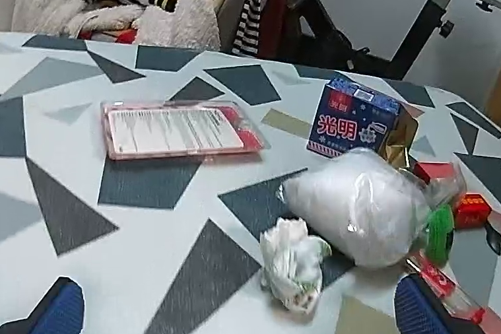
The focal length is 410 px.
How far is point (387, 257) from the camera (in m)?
0.287
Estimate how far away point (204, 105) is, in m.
0.478
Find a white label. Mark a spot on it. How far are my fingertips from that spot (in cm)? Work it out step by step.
Where the fingertips would meet: pixel (235, 269), depth ≈ 13.1 cm
White label: pixel (174, 129), depth ≈ 41.7 cm
Ahead = object depth − fingertip depth = 41.7 − 13.1 = 28.6 cm
Right of the fingertips ≈ -6.4 cm
Down from the fingertips ≈ -7.1 cm
Straight-line distance = √(ahead² + right² + down²) = √(28.6² + (-6.4)² + (-7.1)²) = 30.2 cm
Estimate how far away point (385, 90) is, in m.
0.689
